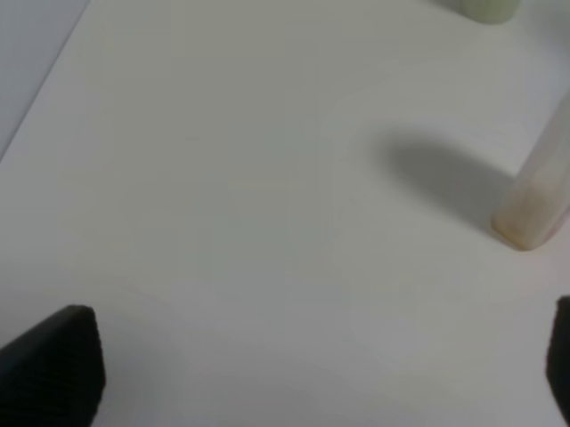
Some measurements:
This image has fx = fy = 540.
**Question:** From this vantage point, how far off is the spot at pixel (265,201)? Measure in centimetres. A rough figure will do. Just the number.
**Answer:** 39

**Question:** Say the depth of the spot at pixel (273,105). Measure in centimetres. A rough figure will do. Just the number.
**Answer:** 46

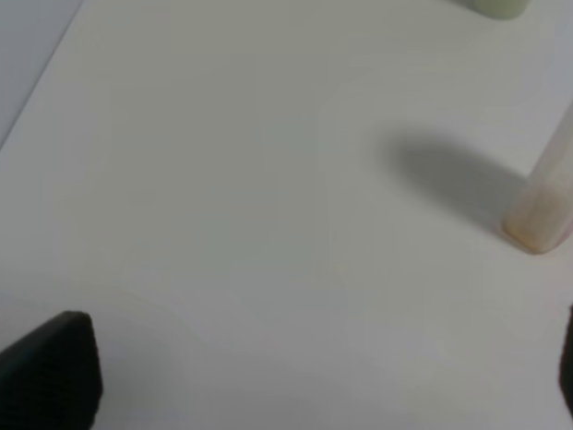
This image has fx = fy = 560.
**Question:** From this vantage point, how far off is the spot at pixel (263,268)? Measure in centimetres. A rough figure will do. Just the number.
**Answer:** 36

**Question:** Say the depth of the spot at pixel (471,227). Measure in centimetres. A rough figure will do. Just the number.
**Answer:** 38

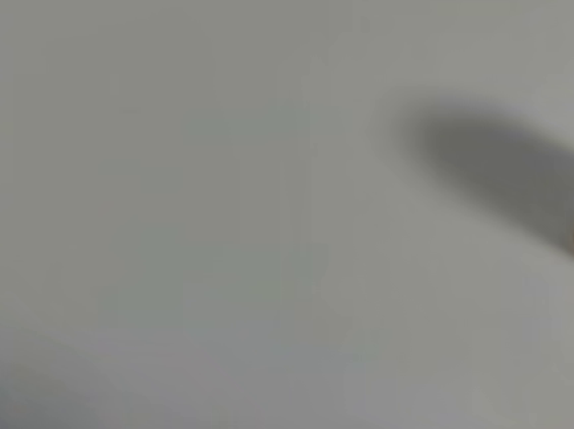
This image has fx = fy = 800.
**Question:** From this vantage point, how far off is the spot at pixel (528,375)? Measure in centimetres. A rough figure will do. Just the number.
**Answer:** 34

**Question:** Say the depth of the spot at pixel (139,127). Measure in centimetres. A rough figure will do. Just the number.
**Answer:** 43

